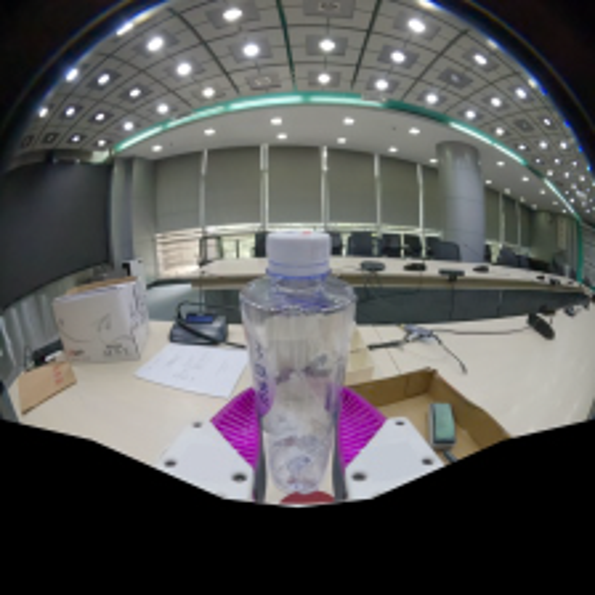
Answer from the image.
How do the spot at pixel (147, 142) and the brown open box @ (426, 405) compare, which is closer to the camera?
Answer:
Looks like the brown open box @ (426, 405).
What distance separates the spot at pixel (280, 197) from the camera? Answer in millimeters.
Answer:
I'd say 4810 millimeters.
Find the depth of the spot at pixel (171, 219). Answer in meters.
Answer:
Estimated at 4.556 meters.
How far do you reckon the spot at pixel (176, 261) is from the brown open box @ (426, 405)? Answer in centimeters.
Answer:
Approximately 561.7 centimeters.
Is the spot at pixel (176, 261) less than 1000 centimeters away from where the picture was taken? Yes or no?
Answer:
Yes.
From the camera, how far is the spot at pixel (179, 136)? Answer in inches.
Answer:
It's about 119.0 inches away.
